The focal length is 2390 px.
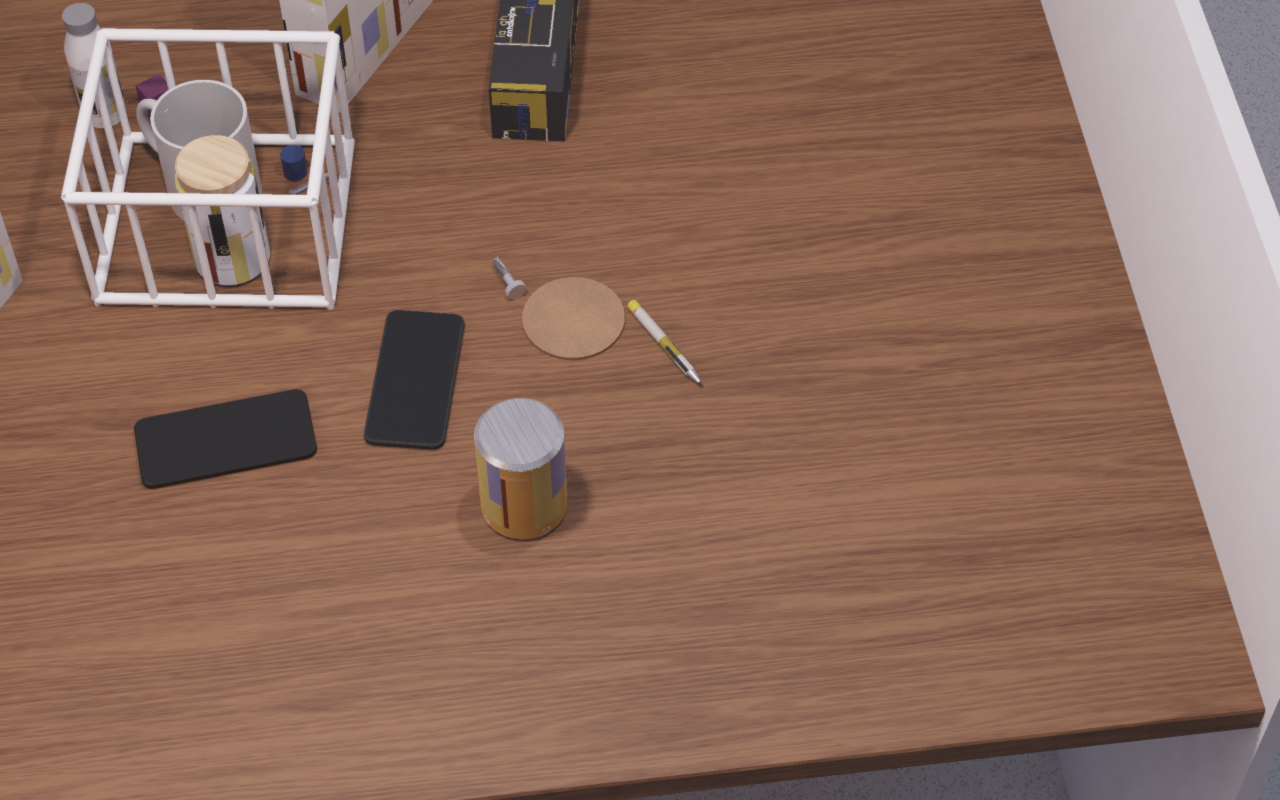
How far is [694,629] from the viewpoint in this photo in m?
1.977

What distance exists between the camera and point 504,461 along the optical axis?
6.375 ft

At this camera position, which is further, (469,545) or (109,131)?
(109,131)

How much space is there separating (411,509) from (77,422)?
31.3 cm

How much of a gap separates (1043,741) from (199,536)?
726 mm

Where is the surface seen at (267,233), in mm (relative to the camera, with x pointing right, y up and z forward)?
(-348, 156, 2231)

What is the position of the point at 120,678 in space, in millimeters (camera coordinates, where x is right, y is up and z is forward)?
(-424, -227, 1950)

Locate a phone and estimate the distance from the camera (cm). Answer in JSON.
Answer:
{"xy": [414, 380], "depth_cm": 211.9}

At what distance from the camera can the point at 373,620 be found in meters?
1.982

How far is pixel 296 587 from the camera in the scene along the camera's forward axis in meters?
2.001

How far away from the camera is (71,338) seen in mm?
2158

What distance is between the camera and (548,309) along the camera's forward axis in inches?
85.50

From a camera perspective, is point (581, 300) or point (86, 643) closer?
point (86, 643)

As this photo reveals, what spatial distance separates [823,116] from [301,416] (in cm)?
59.9

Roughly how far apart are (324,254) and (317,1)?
0.837ft

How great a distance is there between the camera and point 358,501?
205.3 cm

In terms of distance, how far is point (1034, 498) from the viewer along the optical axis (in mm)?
2054

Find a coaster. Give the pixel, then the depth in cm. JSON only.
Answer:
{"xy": [573, 318], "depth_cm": 216.5}
